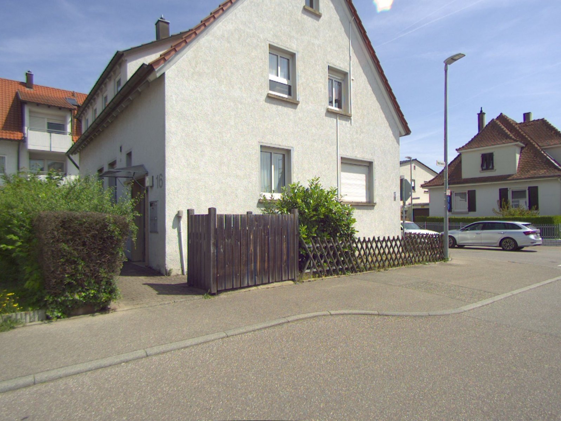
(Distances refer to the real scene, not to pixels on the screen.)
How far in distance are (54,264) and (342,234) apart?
243 inches

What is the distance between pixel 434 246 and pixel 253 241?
7.03 metres

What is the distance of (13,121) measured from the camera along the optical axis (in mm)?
21835

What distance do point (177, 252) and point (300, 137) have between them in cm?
478

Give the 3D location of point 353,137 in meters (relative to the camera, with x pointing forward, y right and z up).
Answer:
(11.63, 2.41, 2.33)

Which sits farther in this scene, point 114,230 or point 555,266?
point 555,266

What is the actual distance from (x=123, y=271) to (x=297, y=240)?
3.97 meters

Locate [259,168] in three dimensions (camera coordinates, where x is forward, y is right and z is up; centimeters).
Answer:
(943, -58, 109)

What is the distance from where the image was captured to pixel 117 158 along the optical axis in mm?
10285

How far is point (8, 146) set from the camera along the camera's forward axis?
20.9m

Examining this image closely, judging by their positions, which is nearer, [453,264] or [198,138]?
[198,138]

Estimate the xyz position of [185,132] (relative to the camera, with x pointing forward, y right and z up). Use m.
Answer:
(7.76, -2.18, 1.71)

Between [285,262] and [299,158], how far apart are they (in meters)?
3.77

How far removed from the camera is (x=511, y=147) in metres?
27.1

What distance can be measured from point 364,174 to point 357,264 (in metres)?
4.44

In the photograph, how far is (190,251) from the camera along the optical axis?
658cm

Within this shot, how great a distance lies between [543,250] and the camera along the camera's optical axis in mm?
15910

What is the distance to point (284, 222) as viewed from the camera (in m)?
7.17

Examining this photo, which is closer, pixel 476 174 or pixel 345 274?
pixel 345 274

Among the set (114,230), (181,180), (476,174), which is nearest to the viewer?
(114,230)

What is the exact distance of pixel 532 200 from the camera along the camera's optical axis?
85.4 ft

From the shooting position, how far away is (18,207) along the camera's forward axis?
5.60 metres

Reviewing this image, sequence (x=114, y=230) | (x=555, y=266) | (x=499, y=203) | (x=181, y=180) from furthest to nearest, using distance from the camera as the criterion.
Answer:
1. (x=499, y=203)
2. (x=555, y=266)
3. (x=181, y=180)
4. (x=114, y=230)
